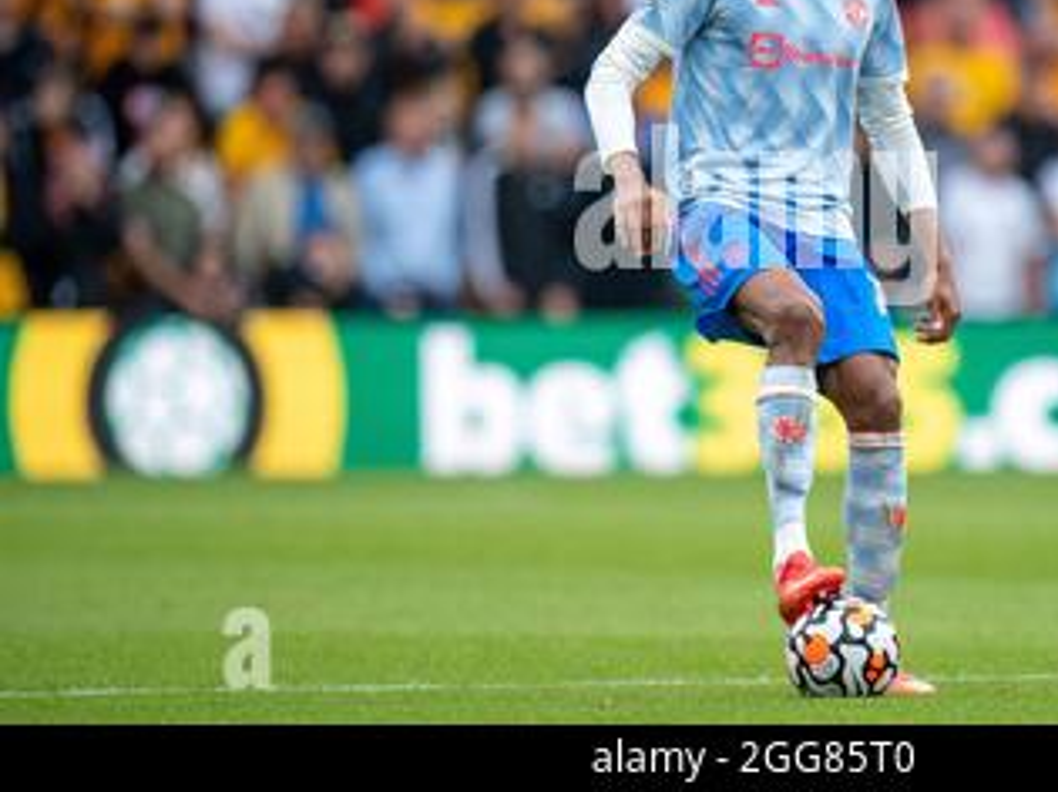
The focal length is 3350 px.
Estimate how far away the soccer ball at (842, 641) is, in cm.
943.8
